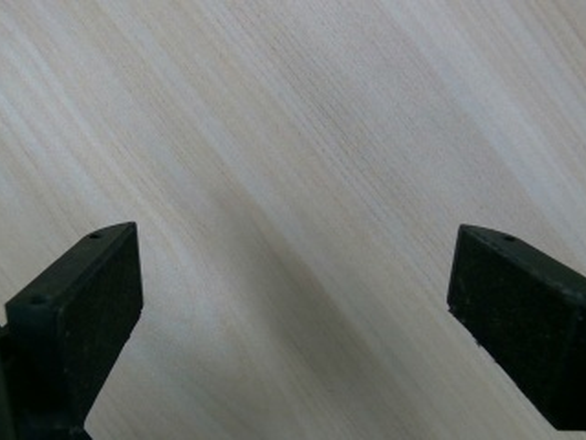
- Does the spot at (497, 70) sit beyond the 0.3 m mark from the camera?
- No.
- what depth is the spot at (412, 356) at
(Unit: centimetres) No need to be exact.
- 15 cm.
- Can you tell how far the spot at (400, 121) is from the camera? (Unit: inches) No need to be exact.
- 6 in.
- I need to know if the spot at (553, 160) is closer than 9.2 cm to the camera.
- No.
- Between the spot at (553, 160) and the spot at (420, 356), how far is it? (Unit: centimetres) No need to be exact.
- 9 cm.
